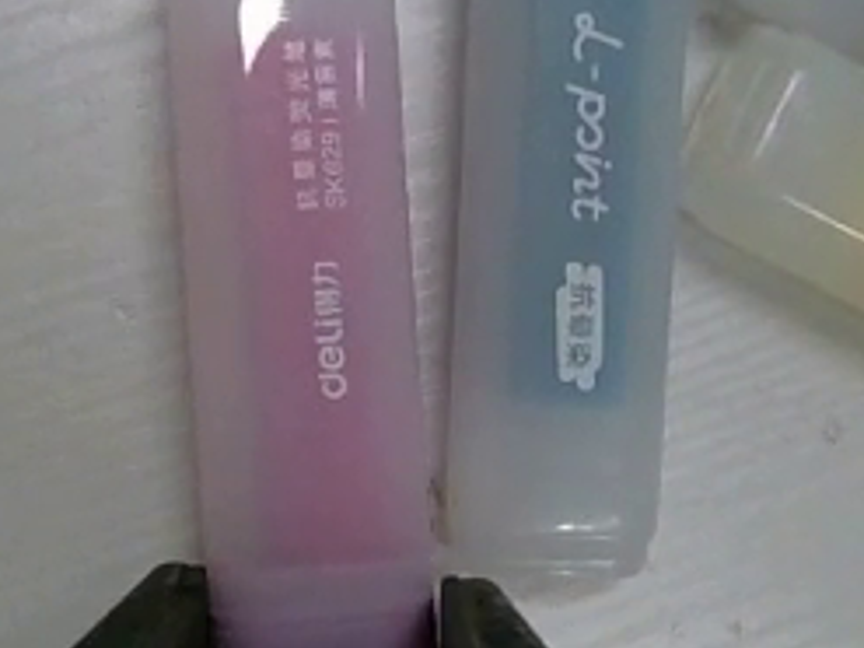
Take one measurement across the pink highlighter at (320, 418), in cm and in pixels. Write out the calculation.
True span ~ 2.3 cm
Endpoints: (198, 427), (421, 411)
Apparent span = sqrt((421 - 198)**2 + (427 - 411)**2) = 224 px
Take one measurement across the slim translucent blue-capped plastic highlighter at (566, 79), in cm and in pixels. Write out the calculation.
True span ~ 2.3 cm
Endpoints: (466, 75), (679, 85)
Apparent span = sqrt((679 - 466)**2 + (85 - 75)**2) = 213 px
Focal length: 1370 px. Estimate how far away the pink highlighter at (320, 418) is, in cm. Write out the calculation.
Depth = focal length * true span / apparent span = 1370 * 2.3 / 224 = 14.1 cm
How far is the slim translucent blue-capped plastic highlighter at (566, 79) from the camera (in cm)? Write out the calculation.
Depth = focal length * true span / apparent span = 1370 * 2.3 / 213 = 14.8 cm
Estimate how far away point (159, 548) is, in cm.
15.1
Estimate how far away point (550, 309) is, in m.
0.146
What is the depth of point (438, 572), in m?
0.152
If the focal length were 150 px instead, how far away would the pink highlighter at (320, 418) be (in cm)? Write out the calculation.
Depth = focal length * true span / apparent span = 150 * 2.3 / 224 = 1.5 cm
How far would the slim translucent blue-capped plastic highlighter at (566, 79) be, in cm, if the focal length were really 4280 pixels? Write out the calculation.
Depth = focal length * true span / apparent span = 4280 * 2.3 / 213 = 46.2 cm
